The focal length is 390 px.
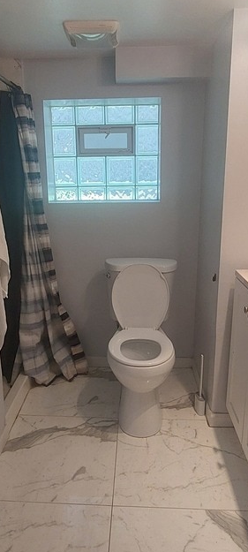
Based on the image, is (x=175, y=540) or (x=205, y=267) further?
(x=205, y=267)

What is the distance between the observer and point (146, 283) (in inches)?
90.3

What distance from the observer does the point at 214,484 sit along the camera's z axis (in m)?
1.71

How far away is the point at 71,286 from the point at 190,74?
1.45m

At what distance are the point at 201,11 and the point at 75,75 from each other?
903 millimetres

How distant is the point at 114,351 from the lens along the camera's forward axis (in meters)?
1.96

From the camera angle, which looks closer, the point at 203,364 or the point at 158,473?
the point at 158,473

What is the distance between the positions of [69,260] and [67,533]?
1526 millimetres

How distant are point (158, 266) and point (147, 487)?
115 centimetres

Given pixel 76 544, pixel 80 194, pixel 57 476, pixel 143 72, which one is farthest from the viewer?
pixel 80 194

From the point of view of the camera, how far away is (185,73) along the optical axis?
2080 millimetres

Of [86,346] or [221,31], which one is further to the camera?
[86,346]

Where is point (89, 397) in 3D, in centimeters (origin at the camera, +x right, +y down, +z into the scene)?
(-21, 74, 237)

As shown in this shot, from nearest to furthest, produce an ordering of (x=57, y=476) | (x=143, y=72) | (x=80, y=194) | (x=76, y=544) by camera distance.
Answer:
(x=76, y=544), (x=57, y=476), (x=143, y=72), (x=80, y=194)

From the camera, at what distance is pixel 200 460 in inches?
73.1

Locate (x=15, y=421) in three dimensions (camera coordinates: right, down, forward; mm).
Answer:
(-604, 809, 2152)

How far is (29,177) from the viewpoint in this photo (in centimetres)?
220

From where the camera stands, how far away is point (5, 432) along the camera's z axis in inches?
78.3

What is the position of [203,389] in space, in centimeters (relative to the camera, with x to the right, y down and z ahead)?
(47, 67, 227)

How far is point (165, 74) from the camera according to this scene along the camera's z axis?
2.09m

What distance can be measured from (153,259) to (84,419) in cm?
102

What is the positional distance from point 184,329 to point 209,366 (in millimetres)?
523

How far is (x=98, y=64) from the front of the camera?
7.41ft
